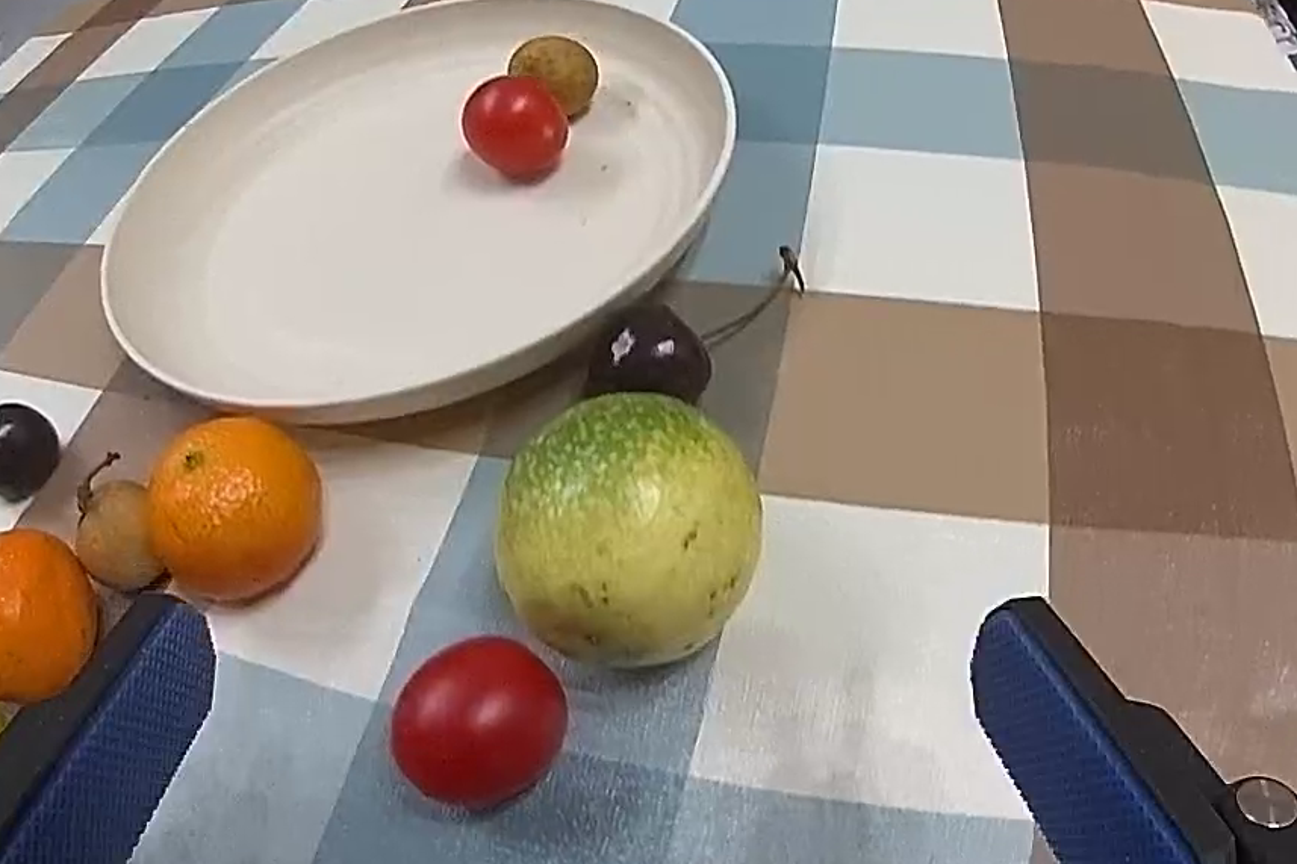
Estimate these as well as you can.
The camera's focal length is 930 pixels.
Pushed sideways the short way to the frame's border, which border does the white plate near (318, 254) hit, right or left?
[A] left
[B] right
A

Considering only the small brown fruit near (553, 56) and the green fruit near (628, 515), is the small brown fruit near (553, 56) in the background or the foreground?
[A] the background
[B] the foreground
A

